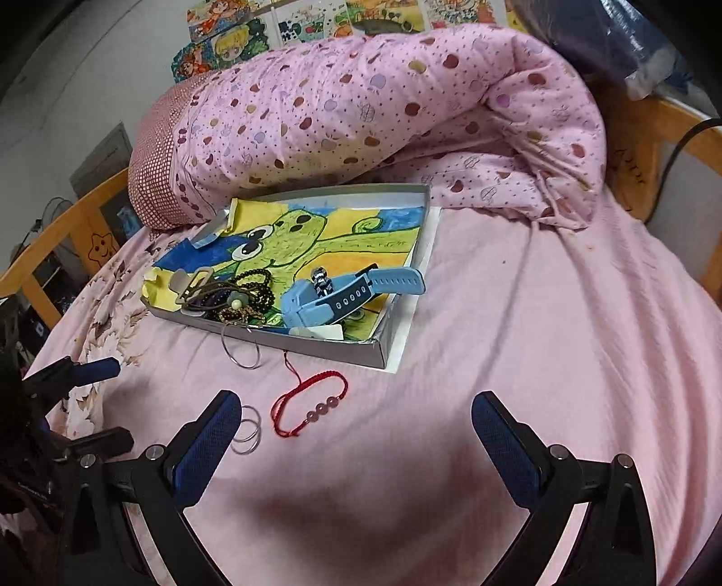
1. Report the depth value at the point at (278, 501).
0.139 m.
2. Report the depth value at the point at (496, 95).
0.214 m.
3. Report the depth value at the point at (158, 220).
0.484 m.
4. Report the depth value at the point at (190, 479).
0.061 m.
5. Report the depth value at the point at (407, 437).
0.153 m.
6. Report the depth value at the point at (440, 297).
0.228 m.
